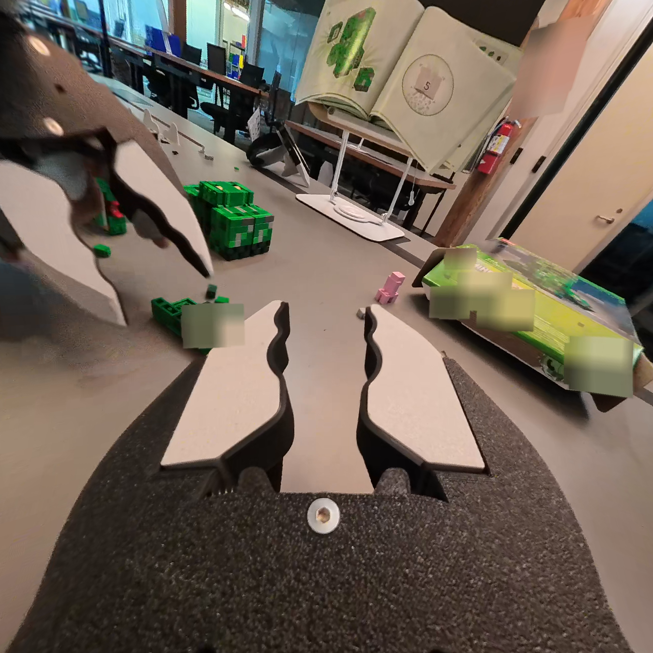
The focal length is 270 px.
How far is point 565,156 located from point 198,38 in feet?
21.070

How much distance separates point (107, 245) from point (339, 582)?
0.339m

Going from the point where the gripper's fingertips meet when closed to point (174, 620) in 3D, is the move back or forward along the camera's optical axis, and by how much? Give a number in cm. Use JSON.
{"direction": "back", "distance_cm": 10.5}

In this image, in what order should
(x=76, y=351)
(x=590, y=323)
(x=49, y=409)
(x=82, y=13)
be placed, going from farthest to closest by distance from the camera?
(x=82, y=13)
(x=590, y=323)
(x=76, y=351)
(x=49, y=409)

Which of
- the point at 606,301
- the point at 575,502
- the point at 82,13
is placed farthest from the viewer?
the point at 82,13

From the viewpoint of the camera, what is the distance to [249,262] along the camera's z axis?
329 millimetres

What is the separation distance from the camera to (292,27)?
13.809ft

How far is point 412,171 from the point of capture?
6.137 feet

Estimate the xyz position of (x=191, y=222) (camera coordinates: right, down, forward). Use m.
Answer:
(-0.096, -0.074, 0.194)

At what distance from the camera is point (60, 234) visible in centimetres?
14.3

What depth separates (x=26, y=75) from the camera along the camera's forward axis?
0.137 m

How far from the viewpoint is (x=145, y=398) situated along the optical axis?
167 mm

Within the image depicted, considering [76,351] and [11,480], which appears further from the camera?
[76,351]

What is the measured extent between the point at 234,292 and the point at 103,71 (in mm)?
5454

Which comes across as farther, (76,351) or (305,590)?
(76,351)

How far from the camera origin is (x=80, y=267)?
0.484 feet

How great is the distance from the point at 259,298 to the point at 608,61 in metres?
3.999

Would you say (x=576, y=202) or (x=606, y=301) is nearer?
(x=606, y=301)

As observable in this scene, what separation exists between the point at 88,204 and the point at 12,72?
7.3 centimetres

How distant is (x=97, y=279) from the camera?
152 mm

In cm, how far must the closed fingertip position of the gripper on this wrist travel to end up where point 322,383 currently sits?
9.4

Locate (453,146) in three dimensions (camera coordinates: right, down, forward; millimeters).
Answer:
(212, -301, 458)

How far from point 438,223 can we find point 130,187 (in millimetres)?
3890

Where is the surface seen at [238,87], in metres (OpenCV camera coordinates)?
(-0.875, -2.390, 2.737)

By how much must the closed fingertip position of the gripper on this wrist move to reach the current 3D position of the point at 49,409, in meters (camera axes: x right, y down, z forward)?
(-0.149, 0.054, 0.004)

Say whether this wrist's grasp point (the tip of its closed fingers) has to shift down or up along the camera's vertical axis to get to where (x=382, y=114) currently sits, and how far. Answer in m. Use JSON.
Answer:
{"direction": "up", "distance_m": 0.336}

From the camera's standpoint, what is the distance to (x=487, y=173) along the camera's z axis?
2.042 meters
